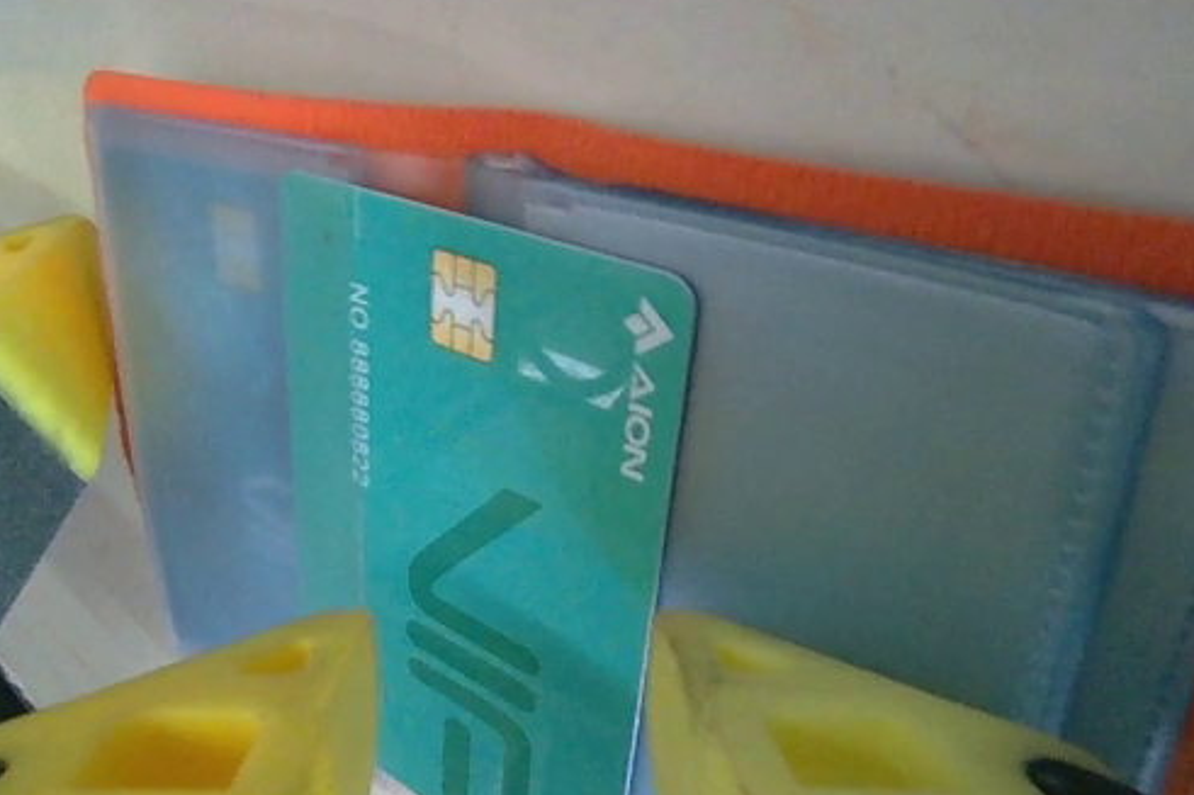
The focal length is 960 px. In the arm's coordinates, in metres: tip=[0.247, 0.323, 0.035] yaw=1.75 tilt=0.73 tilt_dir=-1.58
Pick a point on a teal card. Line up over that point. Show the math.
Teal card: at (482, 460)
Going straight down, the gripper lands at: (606, 584)
Offset right in the image ≈ -0.016 m
Offset up in the image ≈ 0.010 m
Image right, in the arm's axes = (cos(yaw), sin(yaw)) = (cos(1.75), sin(1.75)) = (-0.178, 0.984)
Image up, in the arm's axes = (-sin(yaw), cos(yaw)) = (-0.984, -0.178)
Move = offset right · image right + offset up · image up = -0.016 · (-0.178, 0.984) + 0.010 · (-0.984, -0.178) = (-0.007, -0.018) m
New position = tip + move = (0.247, 0.323) + (-0.007, -0.018) = (0.240, 0.305) m
Length of the move = √((-0.007)² + (-0.018)²) = 0.019 m
Lined up before moving (within 0.02 m)? 0.019 < 0.02, so yes
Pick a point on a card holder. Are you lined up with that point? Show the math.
Card holder: at (893, 205)
Going straight down, the gripper lands at: (606, 584)
Offset right in the image ≈ 0.023 m
Offset up in the image ≈ 0.046 m
Image right, in the arm's axes = (cos(yaw), sin(yaw)) = (cos(1.75), sin(1.75)) = (-0.178, 0.984)
Image up, in the arm's axes = (-sin(yaw), cos(yaw)) = (-0.984, -0.178)
Move = offset right · image right + offset up · image up = 0.023 · (-0.178, 0.984) + 0.046 · (-0.984, -0.178) = (-0.049, 0.014) m
New position = tip + move = (0.247, 0.323) + (-0.049, 0.014) = (0.198, 0.337) m
Length of the move = √((-0.049)² + 0.014²) = 0.051 m
Lined up (within 0.02 m)? 0.051 ≥ 0.02, so no
